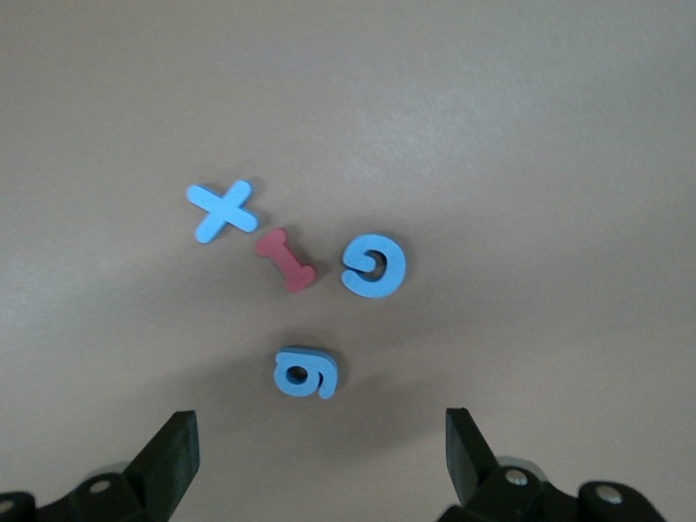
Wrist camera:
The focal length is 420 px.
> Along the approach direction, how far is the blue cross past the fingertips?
5.0 cm.
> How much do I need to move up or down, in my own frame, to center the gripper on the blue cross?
Up: 8.0 cm.
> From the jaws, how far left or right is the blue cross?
Left: 4.9 cm.
